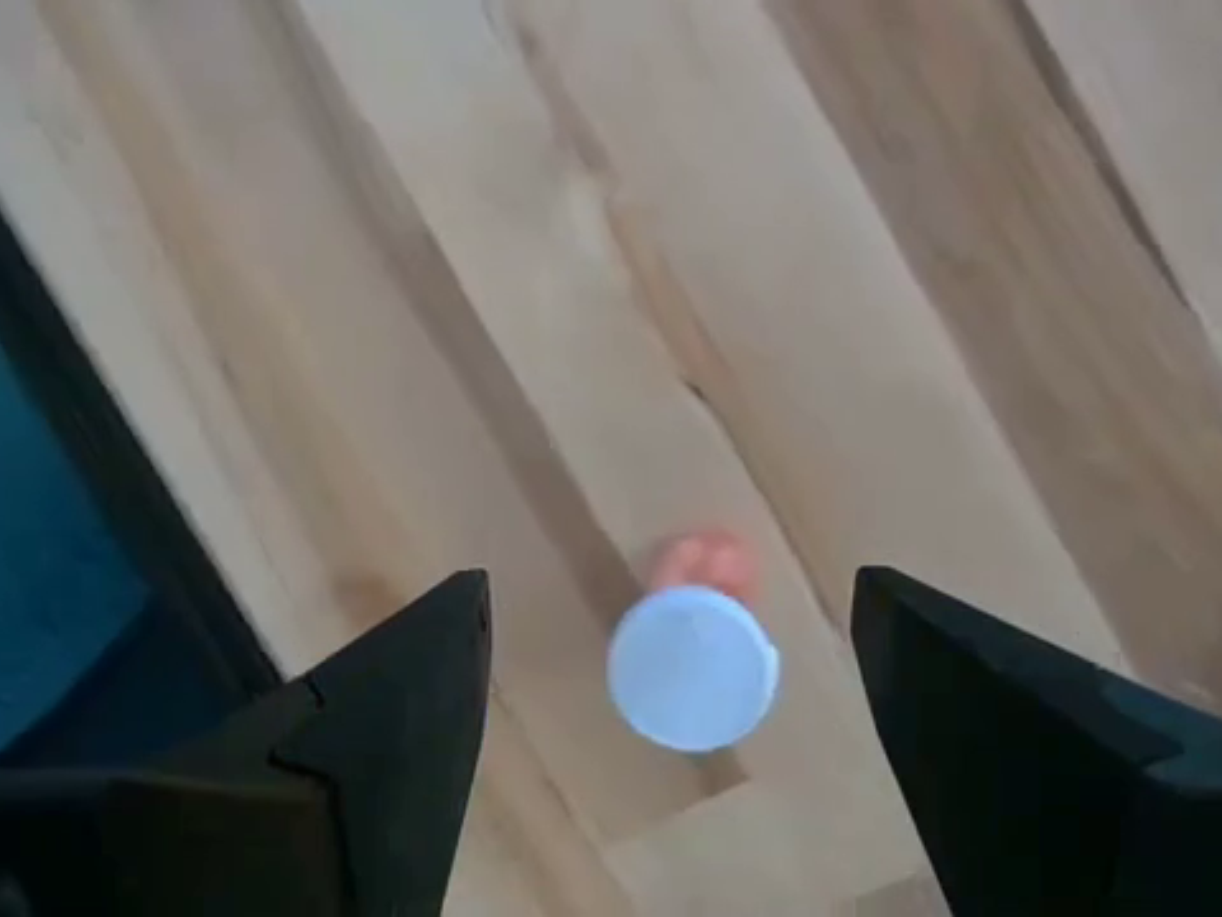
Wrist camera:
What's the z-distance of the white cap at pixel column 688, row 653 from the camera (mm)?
~134 millimetres
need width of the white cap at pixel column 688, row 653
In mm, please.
~27 millimetres
